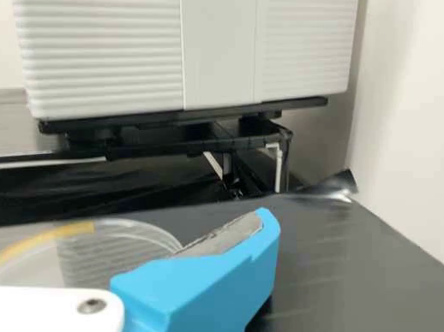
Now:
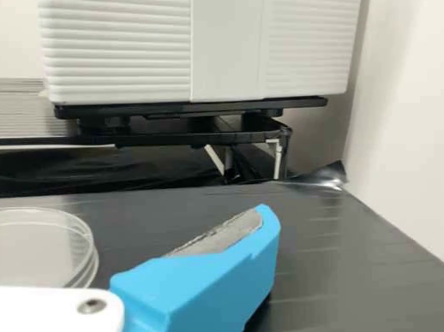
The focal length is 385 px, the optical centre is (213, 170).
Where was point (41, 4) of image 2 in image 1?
[17, 12]
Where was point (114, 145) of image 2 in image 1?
[105, 159]
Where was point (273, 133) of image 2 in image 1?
[273, 138]
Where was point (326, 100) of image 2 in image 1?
[326, 100]
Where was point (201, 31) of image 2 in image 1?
[192, 34]
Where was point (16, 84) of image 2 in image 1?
[5, 95]
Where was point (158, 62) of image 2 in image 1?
[147, 69]
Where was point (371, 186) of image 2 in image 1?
[378, 188]
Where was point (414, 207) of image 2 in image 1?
[426, 210]
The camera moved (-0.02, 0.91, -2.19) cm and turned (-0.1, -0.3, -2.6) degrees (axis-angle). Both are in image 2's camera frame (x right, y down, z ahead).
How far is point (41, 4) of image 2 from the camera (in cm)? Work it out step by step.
Match in image 1: (17, 12)
Lens distortion: small
Corrected for the turn = (17, 12) rotated by (0.1, 0.3, 2.6) degrees = (27, 3)
Disparity in x = 27 − 41 = -14 px
Pixels from centre = 27 − 213 = -186 px
Depth = (focal length × move right − pixels from centre × move ahead) / disparity = (385 × (-0.02) − (-186) × (-2.19)) / (-14) = (-7.7 − 407.34) / (-14) = -415.04 / (-14) = 29.6 cm
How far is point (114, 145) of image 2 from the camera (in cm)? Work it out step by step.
Match in image 1: (105, 159)
Lens distortion: small
Corrected for the turn = (105, 159) rotated by (0.1, 0.3, 2.6) degrees = (108, 154)
Disparity in y = 154 − 145 = 9 px, too small to triangulate
Depth ≈ 41.8 cm
